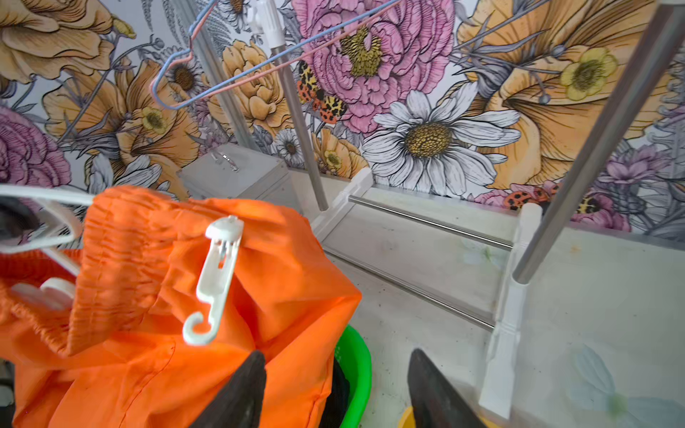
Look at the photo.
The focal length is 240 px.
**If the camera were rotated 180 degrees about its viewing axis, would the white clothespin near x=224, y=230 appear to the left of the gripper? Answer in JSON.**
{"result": "no"}

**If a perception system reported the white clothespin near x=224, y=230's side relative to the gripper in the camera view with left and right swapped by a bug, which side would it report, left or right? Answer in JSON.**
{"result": "right"}

